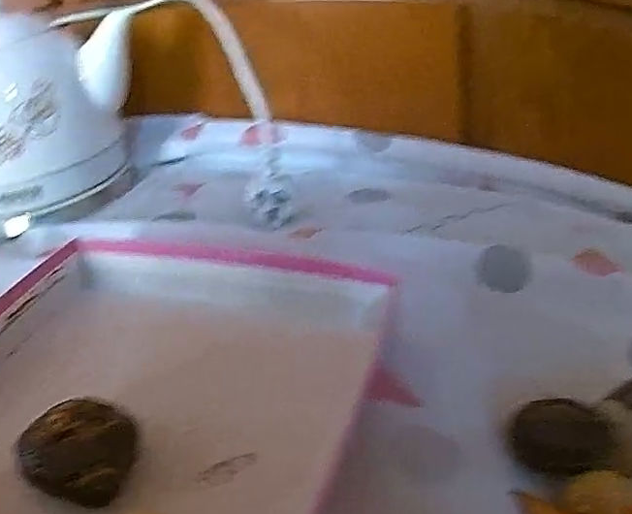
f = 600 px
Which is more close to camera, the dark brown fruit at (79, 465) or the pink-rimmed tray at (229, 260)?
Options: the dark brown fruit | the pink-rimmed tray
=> the dark brown fruit
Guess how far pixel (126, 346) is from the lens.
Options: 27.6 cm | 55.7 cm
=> 27.6 cm
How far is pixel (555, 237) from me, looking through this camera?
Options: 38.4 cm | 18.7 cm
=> 38.4 cm
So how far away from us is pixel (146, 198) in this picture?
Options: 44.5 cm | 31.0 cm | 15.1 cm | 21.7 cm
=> 44.5 cm
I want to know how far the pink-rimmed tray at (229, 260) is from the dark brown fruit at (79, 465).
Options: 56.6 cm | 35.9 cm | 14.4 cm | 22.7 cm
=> 14.4 cm
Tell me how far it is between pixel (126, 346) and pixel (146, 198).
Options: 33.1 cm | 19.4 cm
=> 19.4 cm
